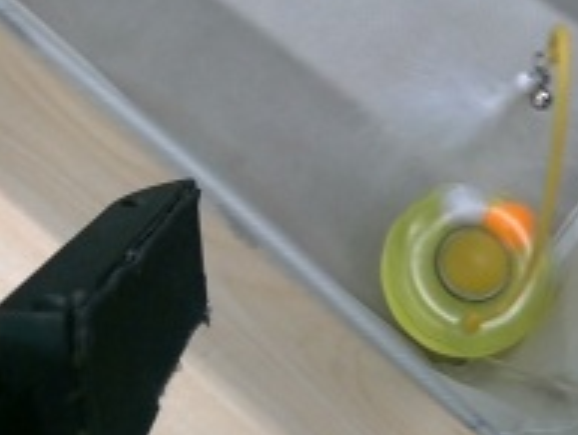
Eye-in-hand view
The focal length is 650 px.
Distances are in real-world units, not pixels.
The spot at pixel (456, 406) lies at a distance from the spot at pixel (426, 103) of about 23.8 centimetres.
Taking depth into account, the spot at pixel (217, 283) and the spot at pixel (283, 130) are 9.7 centimetres apart.
distance from the spot at pixel (330, 73) to the spot at pixel (244, 157) is roughly 7.2 centimetres
From the viewpoint of this photo, the spot at pixel (217, 283) is 39.0 centimetres away.
From the look of it, the spot at pixel (244, 157) is 39.0 centimetres from the camera.
Relative to the camera, the spot at pixel (330, 73) is deeper than the spot at pixel (456, 406) by 21.4 centimetres.
Measured from the camera, the spot at pixel (426, 103) is 37.9 centimetres away.
